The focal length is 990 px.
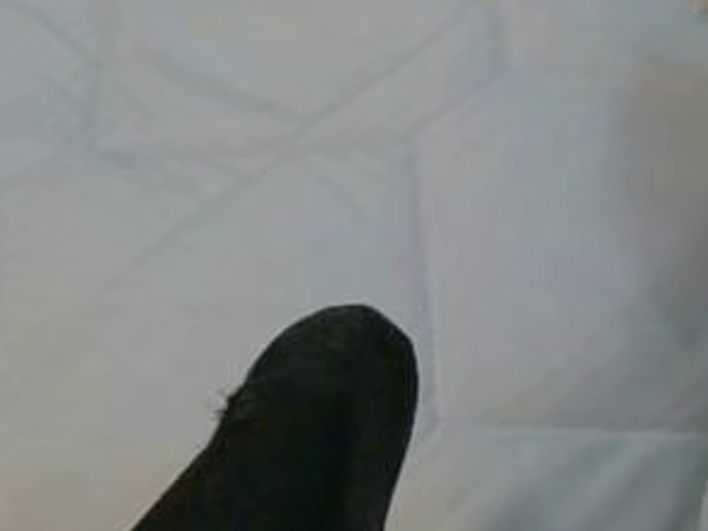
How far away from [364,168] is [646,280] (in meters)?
0.081

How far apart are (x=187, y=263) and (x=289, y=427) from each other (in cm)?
19.3

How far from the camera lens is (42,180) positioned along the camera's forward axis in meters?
0.287

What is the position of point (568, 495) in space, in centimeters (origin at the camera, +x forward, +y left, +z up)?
(24.6, -5.4, -5.9)

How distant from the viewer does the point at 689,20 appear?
27.7 centimetres

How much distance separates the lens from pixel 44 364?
262mm

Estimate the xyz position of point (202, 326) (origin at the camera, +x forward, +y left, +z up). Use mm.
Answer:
(259, 38, -16)

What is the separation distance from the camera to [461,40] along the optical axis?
28.3cm

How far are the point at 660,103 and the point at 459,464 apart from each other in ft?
0.377

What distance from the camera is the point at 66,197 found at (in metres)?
0.283

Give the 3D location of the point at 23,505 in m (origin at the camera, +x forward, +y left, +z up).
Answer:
(0.246, 0.077, -0.057)

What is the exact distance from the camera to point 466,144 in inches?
10.61

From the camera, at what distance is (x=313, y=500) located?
0.236ft

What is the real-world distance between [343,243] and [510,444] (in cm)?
6.8

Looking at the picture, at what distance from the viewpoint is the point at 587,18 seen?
280 millimetres

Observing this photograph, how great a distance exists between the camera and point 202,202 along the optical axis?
0.275 meters

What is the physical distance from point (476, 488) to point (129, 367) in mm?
91

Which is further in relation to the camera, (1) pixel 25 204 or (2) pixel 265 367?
(1) pixel 25 204

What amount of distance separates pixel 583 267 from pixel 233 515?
7.81 inches

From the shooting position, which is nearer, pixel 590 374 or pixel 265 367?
pixel 265 367
